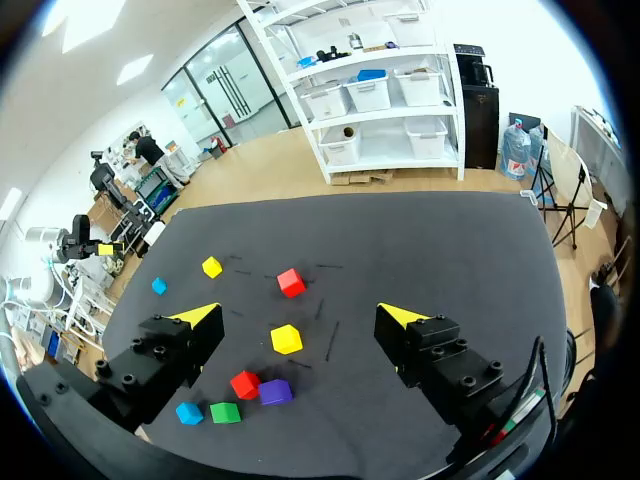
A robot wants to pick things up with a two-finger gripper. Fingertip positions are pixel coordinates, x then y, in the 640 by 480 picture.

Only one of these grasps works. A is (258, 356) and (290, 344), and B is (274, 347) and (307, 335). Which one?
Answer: B

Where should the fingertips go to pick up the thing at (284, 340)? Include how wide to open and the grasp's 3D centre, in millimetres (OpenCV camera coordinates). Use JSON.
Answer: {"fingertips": [[267, 347], [315, 336]], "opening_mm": 75, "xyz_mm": [-22, 153, 267]}

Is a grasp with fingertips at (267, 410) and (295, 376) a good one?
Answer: Yes

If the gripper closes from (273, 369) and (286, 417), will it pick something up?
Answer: Yes

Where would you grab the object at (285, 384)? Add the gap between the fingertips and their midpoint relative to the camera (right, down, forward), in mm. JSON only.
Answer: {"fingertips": [[274, 373], [287, 413]], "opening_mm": 63, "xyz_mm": [-34, 211, 217]}

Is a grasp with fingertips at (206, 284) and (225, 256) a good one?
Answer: Yes

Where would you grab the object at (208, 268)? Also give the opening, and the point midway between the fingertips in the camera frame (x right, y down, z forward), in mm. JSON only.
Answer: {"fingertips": [[206, 276], [223, 262]], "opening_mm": 55, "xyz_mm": [-204, 82, 438]}

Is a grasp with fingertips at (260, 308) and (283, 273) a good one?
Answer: No

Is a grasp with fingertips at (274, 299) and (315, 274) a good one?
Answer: Yes

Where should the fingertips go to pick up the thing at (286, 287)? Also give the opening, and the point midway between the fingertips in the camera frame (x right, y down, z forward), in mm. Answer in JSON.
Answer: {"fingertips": [[280, 292], [309, 278]], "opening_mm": 53, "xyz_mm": [-19, 85, 333]}

